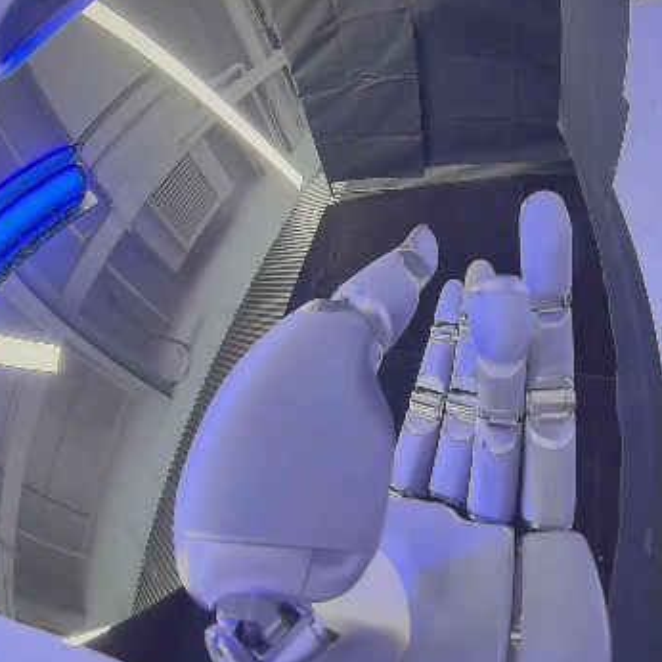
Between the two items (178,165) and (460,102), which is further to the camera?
(178,165)

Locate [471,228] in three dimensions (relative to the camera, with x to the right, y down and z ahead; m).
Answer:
(0.572, -0.352, 0.943)

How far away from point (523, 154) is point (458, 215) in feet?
1.364

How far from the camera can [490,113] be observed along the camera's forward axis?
818 mm

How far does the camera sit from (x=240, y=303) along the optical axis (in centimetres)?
179.0

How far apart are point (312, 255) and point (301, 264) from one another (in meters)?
0.090

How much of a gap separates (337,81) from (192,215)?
1361 millimetres

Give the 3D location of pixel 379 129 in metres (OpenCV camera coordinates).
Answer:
(0.195, -0.739, 1.040)

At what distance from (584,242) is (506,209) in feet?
1.142

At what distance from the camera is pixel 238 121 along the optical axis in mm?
1381

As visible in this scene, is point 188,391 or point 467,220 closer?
point 467,220

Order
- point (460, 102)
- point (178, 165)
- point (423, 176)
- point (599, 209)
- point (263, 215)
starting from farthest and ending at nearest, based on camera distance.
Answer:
1. point (263, 215)
2. point (178, 165)
3. point (423, 176)
4. point (460, 102)
5. point (599, 209)

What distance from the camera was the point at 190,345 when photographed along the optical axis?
71.43 inches

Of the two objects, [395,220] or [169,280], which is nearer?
[395,220]

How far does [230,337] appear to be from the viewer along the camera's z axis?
1655 millimetres

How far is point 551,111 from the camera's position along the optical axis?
672 millimetres

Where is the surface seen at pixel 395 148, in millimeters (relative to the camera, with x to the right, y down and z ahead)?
(277, -693, 1087)

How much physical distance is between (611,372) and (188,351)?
2.315 metres

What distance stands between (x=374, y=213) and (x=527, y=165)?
0.805 meters

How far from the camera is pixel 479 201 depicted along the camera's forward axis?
97.9cm

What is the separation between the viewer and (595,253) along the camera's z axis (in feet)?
1.971

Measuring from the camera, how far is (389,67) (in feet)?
2.691

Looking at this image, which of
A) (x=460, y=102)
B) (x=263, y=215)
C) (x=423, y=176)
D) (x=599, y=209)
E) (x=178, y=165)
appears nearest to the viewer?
(x=599, y=209)
